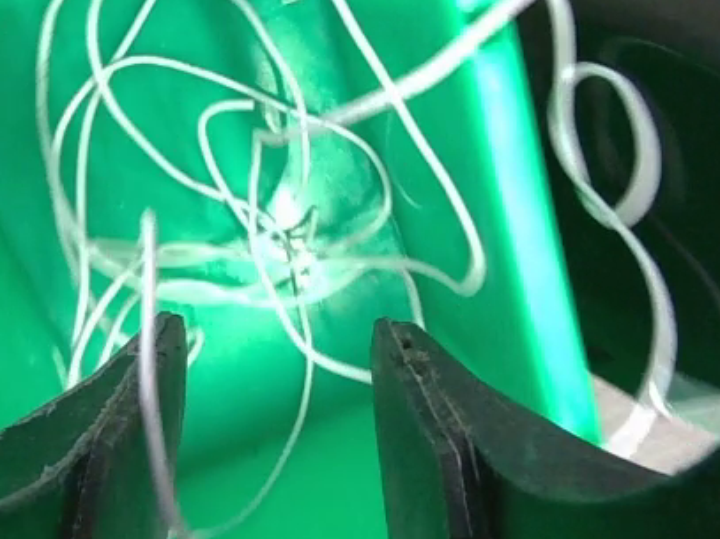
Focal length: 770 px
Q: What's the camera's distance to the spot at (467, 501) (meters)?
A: Roughly 0.074 meters.
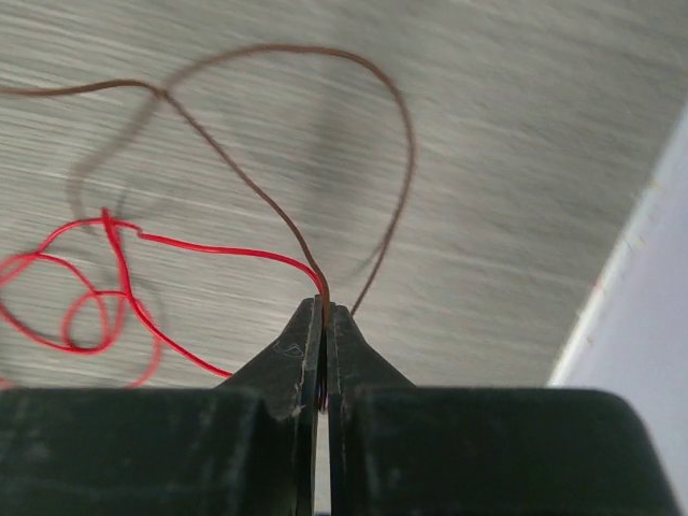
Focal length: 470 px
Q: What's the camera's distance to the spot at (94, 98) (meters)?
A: Roughly 0.170 meters.
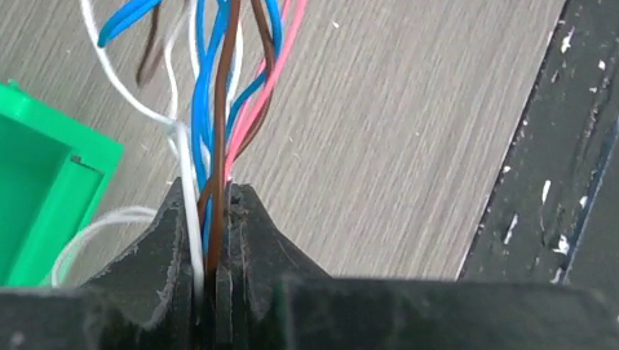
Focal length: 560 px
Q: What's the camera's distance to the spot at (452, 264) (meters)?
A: Roughly 0.344 meters.
